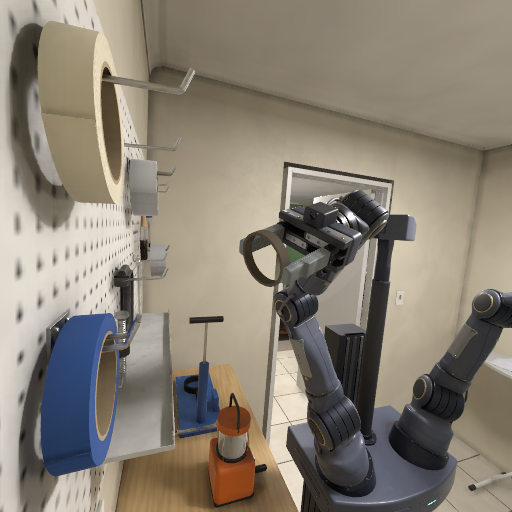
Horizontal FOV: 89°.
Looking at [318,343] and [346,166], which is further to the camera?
[346,166]

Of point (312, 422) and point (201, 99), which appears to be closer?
point (312, 422)

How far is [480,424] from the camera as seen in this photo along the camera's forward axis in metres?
2.043

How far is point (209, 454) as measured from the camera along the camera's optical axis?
2.511 feet

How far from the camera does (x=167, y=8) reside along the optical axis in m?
0.923

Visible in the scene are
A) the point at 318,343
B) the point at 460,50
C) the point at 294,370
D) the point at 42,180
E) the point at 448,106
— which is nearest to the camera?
the point at 42,180

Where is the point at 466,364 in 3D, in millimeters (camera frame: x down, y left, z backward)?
(320, -621, -762)

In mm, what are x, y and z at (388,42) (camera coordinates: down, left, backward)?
(-833, -517, -1008)

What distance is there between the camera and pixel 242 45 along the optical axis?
1.083 m

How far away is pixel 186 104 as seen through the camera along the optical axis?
1320mm

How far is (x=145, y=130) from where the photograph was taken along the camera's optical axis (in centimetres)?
118.0

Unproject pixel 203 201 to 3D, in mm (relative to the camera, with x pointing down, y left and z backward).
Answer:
(-297, 286, -1407)

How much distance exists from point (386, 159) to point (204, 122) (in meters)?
1.241

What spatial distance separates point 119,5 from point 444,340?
2.810 m

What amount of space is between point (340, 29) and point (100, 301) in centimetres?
121.3

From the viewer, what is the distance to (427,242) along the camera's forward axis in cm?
200.0

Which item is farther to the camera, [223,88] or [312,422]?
[223,88]

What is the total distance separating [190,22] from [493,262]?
2.503m

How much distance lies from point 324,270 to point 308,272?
143 mm

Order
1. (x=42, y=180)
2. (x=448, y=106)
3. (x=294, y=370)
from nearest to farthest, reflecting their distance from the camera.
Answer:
(x=42, y=180), (x=448, y=106), (x=294, y=370)

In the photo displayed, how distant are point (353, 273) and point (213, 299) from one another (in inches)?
45.30

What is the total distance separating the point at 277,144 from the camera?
1.506m

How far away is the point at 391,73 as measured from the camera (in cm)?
119.6
